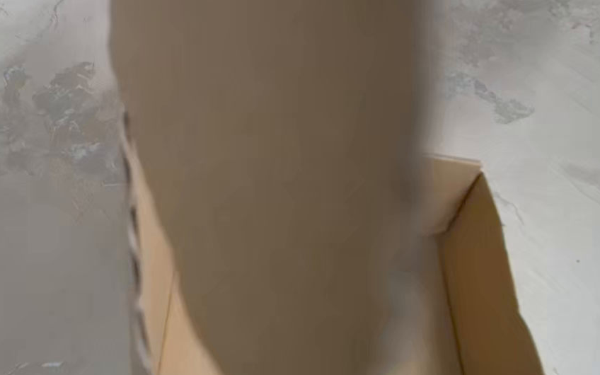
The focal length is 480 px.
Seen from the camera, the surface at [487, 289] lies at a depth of 25.5 centimeters.
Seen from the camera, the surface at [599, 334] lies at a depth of 30.7 centimeters.
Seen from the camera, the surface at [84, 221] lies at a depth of 26.1 centimeters.
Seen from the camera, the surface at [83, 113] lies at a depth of 31.2 centimeters.
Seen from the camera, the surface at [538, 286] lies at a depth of 31.6 centimeters.
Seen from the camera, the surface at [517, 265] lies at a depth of 32.1 centimeters.
